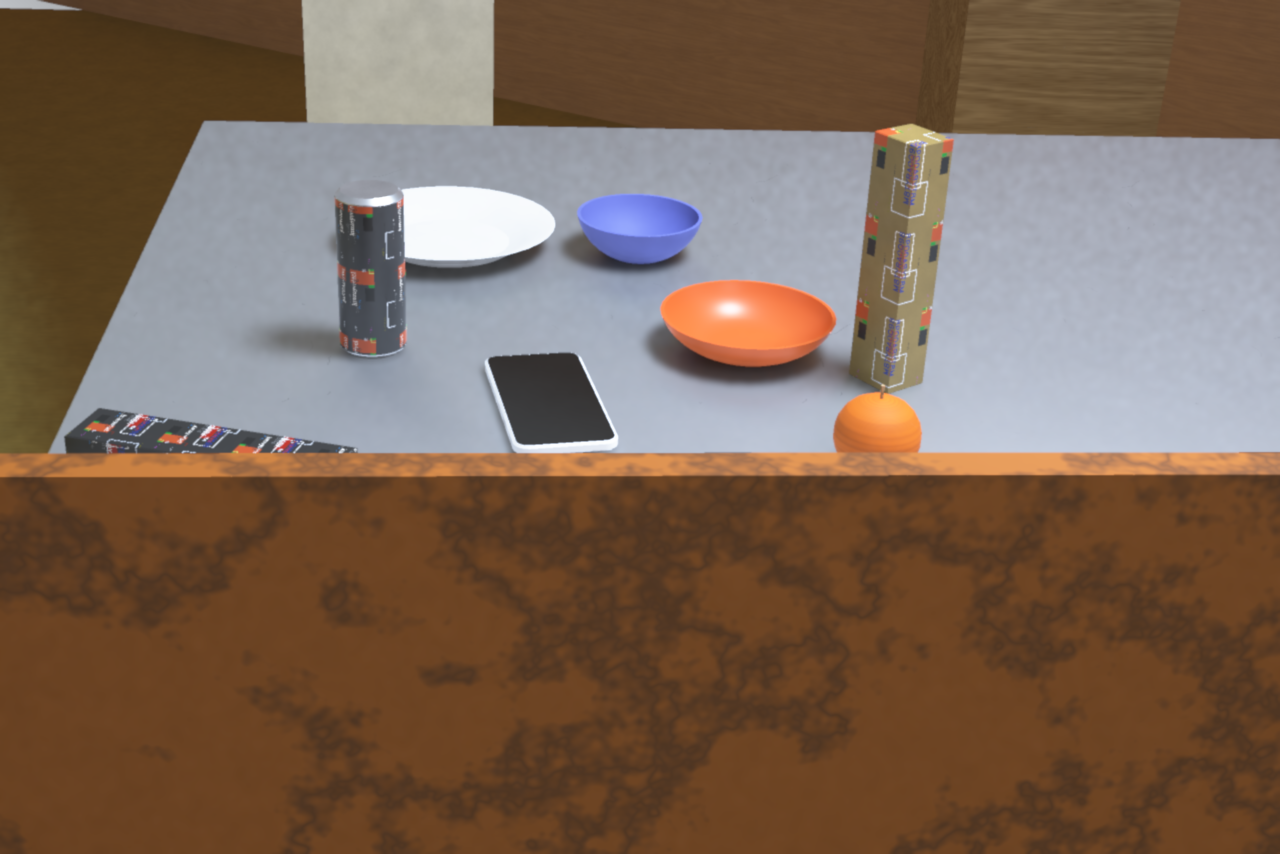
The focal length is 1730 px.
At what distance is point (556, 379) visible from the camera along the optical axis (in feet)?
4.405

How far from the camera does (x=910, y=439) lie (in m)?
1.211

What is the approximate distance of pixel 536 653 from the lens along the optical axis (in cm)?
73.5

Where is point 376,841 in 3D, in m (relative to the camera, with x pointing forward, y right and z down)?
(0.773, -0.117, 0.185)

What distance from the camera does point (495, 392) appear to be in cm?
132.1

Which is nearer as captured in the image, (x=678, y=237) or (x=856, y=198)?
(x=678, y=237)

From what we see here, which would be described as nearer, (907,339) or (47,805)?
(47,805)

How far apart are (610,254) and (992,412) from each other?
1.341 feet

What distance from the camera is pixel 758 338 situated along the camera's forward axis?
56.73 inches

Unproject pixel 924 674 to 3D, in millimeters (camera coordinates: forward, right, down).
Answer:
(757, 124, 108)

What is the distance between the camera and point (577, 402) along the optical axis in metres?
1.308

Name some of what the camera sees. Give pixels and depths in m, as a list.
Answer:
- box (900, 256): 1.314 m
- can (371, 268): 1.342 m

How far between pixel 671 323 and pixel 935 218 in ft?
0.739

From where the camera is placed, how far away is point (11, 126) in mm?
4411

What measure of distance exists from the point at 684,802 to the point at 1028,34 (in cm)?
332.9

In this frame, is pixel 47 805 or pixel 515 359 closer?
pixel 47 805

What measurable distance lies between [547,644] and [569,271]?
86.6cm

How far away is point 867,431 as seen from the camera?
120.6cm
